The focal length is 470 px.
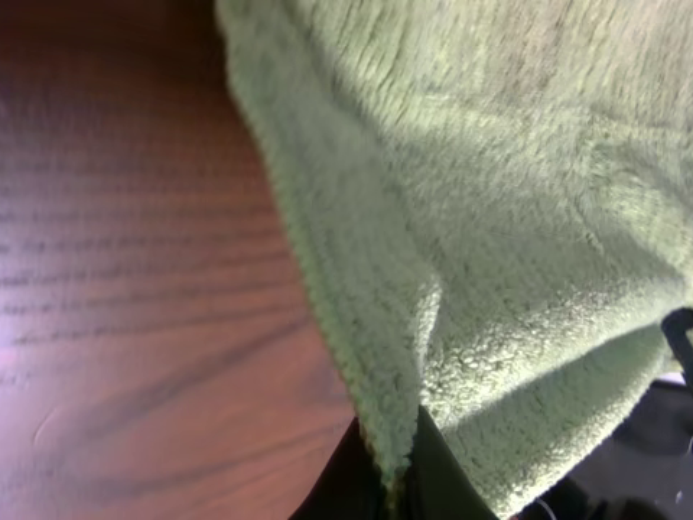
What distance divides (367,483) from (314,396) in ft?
0.481

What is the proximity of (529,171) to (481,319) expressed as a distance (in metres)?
0.070

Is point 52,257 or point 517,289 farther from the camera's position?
point 517,289

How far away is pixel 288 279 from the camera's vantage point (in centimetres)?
15.9

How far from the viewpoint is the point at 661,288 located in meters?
0.231

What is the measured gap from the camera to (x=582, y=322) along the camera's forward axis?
0.613 ft

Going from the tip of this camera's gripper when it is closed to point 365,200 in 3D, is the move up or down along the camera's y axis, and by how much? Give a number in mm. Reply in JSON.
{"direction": "up", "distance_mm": 52}

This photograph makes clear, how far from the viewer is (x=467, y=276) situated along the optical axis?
16.4 centimetres

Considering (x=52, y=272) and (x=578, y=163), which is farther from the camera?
(x=578, y=163)

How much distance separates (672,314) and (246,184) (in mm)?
248

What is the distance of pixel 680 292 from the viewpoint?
24.2 cm

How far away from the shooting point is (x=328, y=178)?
12.8cm

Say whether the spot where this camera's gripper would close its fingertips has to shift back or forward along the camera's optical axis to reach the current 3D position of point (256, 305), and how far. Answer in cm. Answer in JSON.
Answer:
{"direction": "forward", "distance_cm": 6.2}

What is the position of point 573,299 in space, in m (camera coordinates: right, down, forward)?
(0.094, 0.016, 0.186)

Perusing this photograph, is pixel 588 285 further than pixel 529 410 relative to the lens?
Yes

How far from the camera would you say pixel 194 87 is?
11.0 cm

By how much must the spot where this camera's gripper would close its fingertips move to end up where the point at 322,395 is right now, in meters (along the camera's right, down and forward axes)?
(-0.017, 0.026, 0.115)

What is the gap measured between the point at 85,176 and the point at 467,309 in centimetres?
11.7

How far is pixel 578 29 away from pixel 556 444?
6.44 inches

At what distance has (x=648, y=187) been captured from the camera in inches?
9.06

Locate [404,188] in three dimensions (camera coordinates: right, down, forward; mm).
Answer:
(20, -24, 155)

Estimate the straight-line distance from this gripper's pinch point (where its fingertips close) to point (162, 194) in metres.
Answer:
0.075

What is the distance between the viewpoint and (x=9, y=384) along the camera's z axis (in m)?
0.119

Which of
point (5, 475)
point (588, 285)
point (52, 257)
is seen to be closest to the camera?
point (52, 257)

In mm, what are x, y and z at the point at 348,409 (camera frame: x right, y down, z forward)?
(1, 74, 232)

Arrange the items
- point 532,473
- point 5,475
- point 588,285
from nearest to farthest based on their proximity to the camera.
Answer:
point 5,475 → point 532,473 → point 588,285

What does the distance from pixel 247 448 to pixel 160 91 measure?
0.144 m
